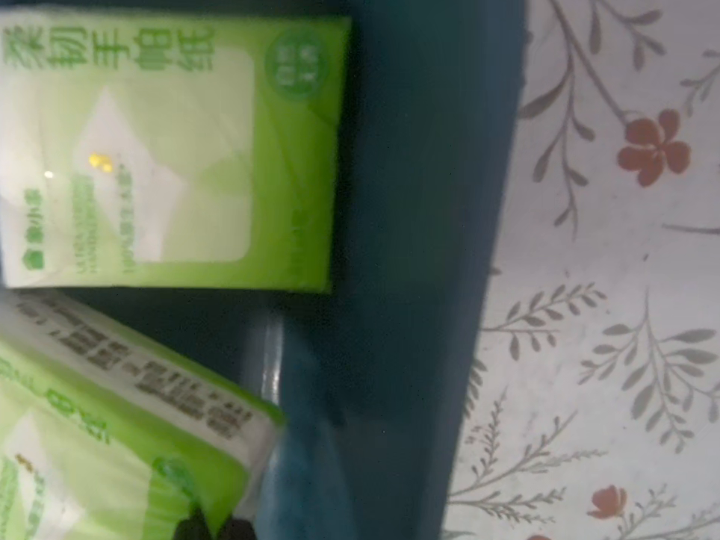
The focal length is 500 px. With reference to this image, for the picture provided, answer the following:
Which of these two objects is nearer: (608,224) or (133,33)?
(133,33)

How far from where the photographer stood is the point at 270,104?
0.307 ft

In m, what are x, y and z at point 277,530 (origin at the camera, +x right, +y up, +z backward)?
(-0.027, -0.076, -0.157)

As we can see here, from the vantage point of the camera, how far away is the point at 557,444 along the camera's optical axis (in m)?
0.18

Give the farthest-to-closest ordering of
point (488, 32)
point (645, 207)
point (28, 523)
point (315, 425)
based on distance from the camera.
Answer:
1. point (645, 207)
2. point (315, 425)
3. point (28, 523)
4. point (488, 32)

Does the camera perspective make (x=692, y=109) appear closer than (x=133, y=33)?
No

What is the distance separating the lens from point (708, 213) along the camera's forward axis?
0.17 metres

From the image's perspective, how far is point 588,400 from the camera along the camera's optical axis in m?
0.18

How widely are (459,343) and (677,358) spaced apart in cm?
12.4

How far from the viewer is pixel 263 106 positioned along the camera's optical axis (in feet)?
0.31

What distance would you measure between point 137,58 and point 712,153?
150 mm

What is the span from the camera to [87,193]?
87mm

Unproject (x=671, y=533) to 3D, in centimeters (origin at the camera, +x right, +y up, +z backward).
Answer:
(9.5, -8.0, -20.0)

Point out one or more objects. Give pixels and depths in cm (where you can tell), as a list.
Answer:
- tilted green pack (75, 448): 8.5 cm
- storage box (396, 175)

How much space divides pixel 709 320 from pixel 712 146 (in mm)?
47

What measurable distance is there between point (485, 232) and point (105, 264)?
6.9cm

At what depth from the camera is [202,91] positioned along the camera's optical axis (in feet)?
0.29

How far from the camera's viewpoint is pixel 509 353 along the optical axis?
6.51 inches
